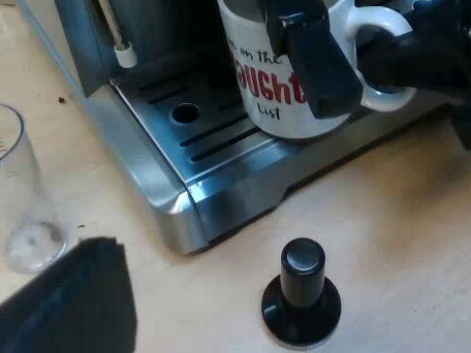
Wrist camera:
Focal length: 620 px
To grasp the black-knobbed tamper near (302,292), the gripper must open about 4.6 centimetres.
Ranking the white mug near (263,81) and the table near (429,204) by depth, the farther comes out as the table.
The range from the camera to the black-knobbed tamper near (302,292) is 35.4 centimetres.
